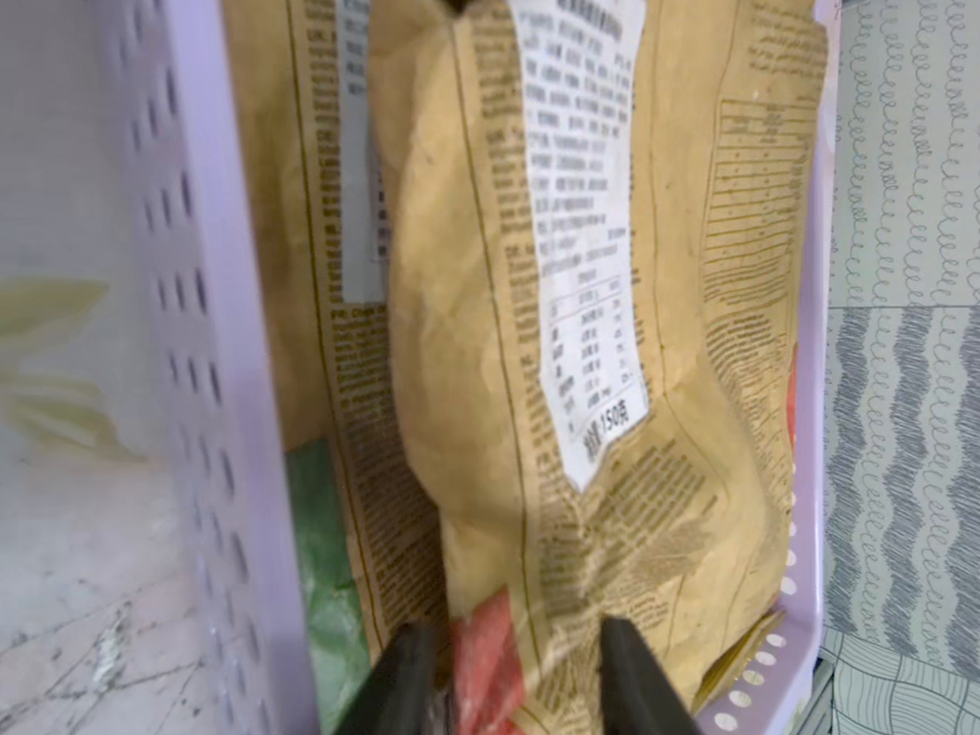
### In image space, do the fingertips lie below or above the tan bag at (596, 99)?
below

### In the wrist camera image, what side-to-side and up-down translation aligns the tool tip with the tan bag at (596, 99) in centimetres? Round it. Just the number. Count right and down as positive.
(+2, -8)

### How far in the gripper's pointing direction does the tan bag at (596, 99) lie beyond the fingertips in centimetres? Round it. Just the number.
5

